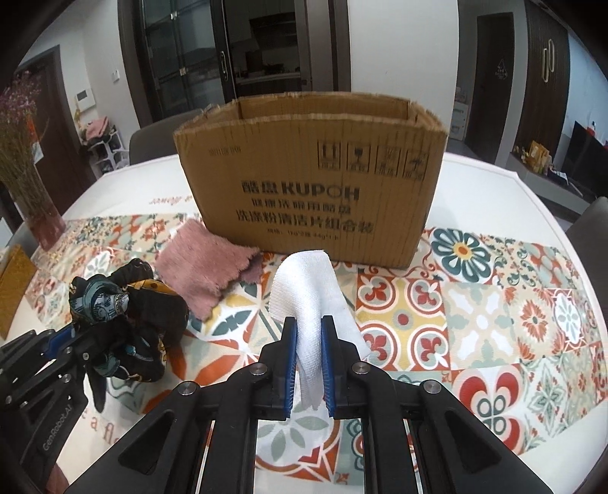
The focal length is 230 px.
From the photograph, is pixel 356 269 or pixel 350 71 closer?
pixel 356 269

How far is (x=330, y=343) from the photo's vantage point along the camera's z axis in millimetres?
95

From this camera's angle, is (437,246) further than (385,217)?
Yes

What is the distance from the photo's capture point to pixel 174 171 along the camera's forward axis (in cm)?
48.2

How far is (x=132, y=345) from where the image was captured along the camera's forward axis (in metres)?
0.134

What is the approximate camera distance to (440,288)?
0.217 m

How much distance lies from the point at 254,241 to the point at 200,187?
8.2 centimetres

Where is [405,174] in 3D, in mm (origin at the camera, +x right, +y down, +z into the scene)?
(72, -64, 154)

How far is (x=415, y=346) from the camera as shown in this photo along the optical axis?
18.0cm

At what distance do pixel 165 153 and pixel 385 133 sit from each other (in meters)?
0.748

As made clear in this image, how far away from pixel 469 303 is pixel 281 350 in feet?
0.690

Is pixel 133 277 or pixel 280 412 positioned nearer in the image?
pixel 280 412

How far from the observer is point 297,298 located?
12.1 cm

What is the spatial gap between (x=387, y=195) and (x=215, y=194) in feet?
0.518

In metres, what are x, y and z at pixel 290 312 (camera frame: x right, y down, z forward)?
(-0.010, 0.027, 0.125)

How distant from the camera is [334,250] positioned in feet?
0.768

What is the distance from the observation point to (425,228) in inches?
10.96
